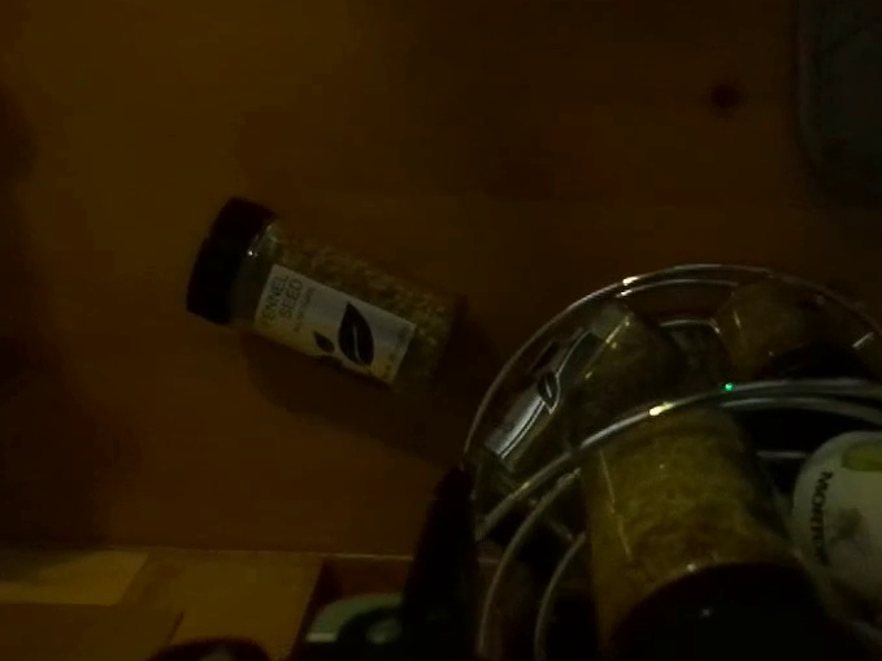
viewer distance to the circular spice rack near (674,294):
37 centimetres
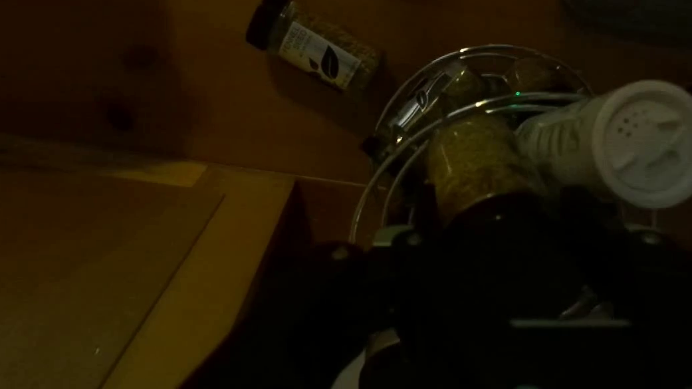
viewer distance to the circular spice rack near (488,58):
37 centimetres
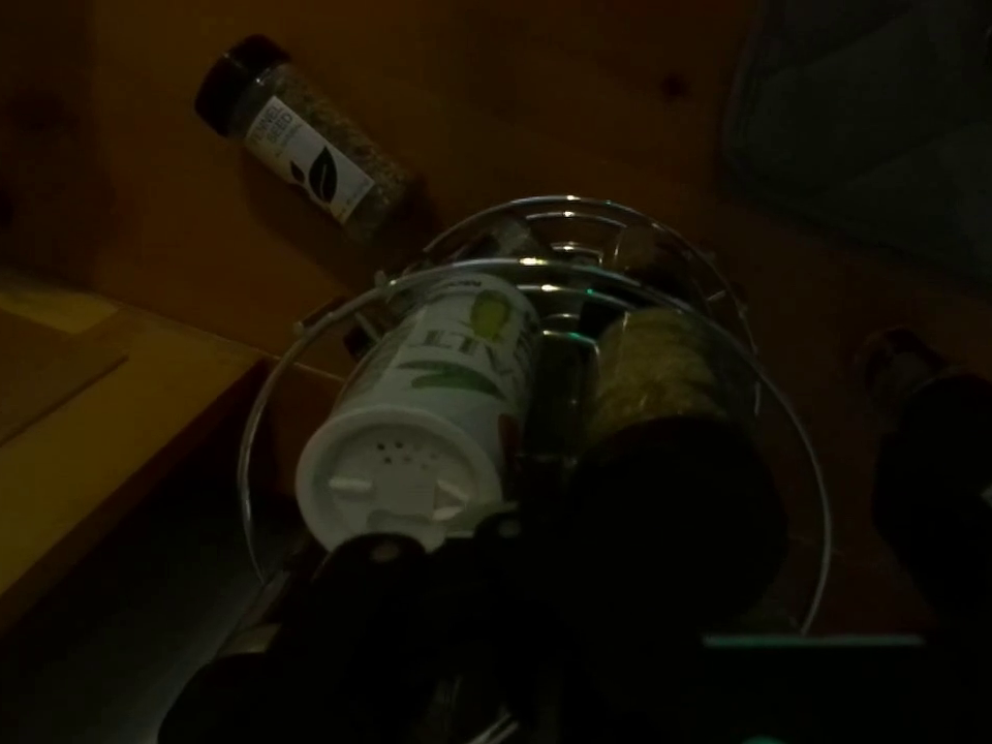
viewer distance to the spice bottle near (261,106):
31 centimetres
